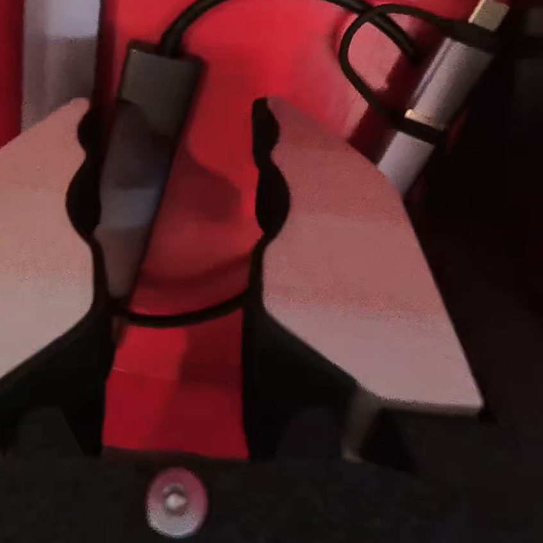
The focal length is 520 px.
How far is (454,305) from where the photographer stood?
8.2 cm

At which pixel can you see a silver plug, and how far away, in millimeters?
(442,93), 134 millimeters

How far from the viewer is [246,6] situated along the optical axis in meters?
0.13

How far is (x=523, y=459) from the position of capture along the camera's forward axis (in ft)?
0.22

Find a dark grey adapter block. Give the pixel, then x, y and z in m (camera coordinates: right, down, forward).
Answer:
(149, 154), at (-0.036, -0.035, 0.143)

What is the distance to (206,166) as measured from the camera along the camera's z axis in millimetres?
159

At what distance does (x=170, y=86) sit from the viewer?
0.13m
